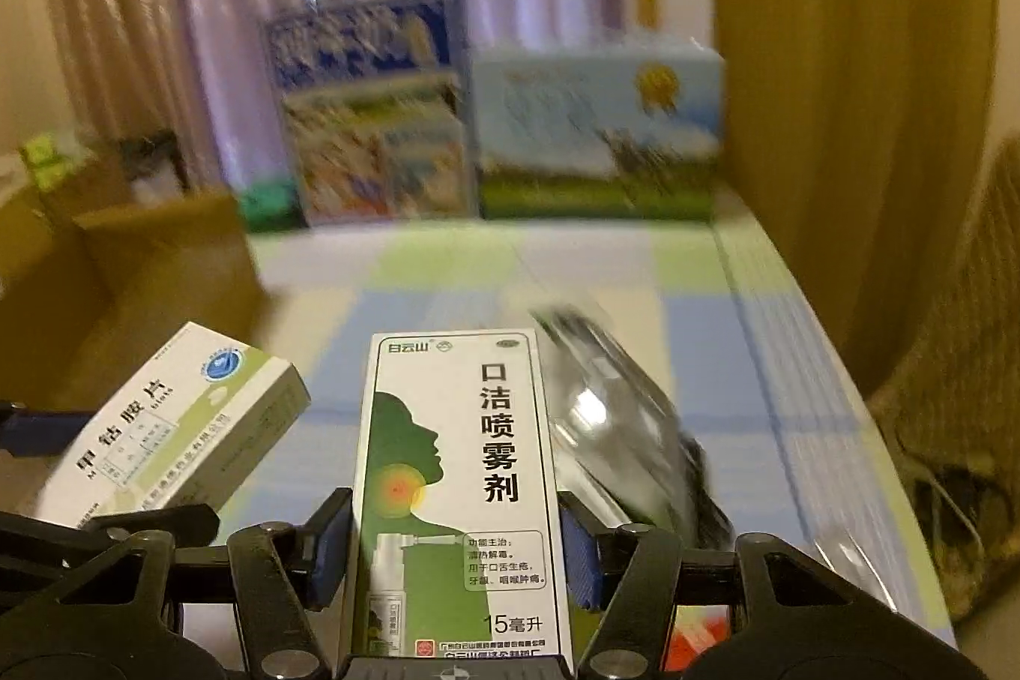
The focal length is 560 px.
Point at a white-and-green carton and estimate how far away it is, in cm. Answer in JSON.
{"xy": [456, 544], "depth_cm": 12.5}
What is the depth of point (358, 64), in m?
0.54
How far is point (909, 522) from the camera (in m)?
0.27
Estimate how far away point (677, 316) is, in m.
0.46
